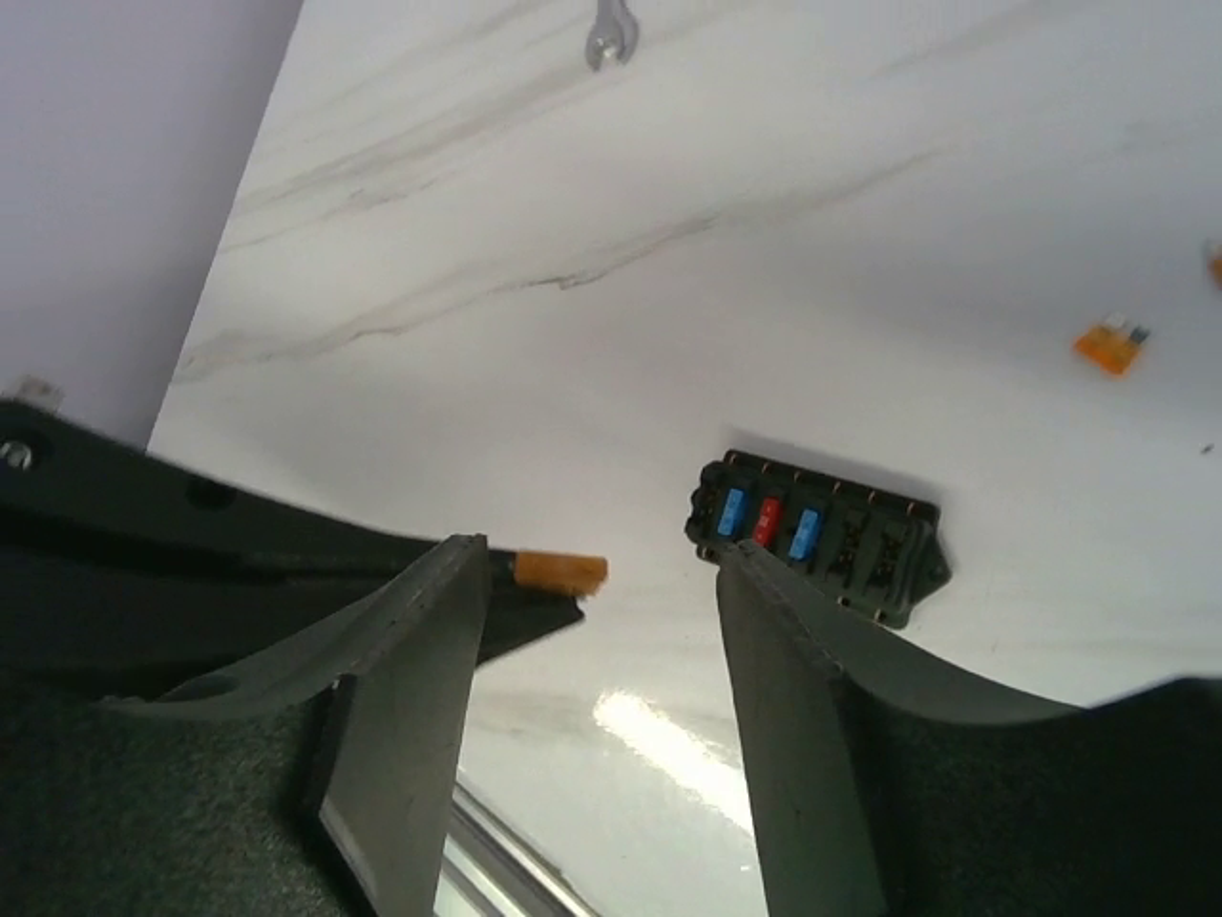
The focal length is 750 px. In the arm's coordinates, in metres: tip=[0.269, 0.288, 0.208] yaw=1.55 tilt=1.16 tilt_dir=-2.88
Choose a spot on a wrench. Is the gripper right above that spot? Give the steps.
Wrench: at (613, 39)
Spot straight below the gripper: (861, 585)
Gap right in the image ≈ -0.112 m
Gap up in the image ≈ 0.306 m
Image right, in the arm's axes = (cos(yaw), sin(yaw)) = (cos(1.55), sin(1.55)) = (0.021, 1.000)
Image up, in the arm's axes = (-sin(yaw), cos(yaw)) = (-1.000, 0.021)
Move = gap right × image right + gap up × image up = -0.112 × (0.021, 1.000) + 0.306 × (-1.000, 0.021) = (-0.308, -0.106) m
Target = tip + move = (0.269, 0.288) + (-0.308, -0.106) = (-0.039, 0.182) m
Distance to move = √((-0.308)² + (-0.106)²) = 0.326 m
Lined up (within 0.02 m)? 0.326 ≥ 0.02, so no
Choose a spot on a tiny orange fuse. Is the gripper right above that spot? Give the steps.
Tiny orange fuse: at (1114, 342)
Spot straight below the gripper: (861, 585)
Gap right in the image ≈ 0.098 m
Gap up in the image ≈ 0.085 m
Image right, in the arm's axes = (cos(yaw), sin(yaw)) = (cos(1.55), sin(1.55)) = (0.021, 1.000)
Image up, in the arm's axes = (-sin(yaw), cos(yaw)) = (-1.000, 0.021)
Move = gap right × image right + gap up × image up = 0.098 × (0.021, 1.000) + 0.085 × (-1.000, 0.021) = (-0.083, 0.100) m
Target = tip + move = (0.269, 0.288) + (-0.083, 0.100) = (0.186, 0.388) m
Distance to move = √((-0.083)² + 0.100²) = 0.130 m
Lined up (within 0.02 m)? 0.130 ≥ 0.02, so no
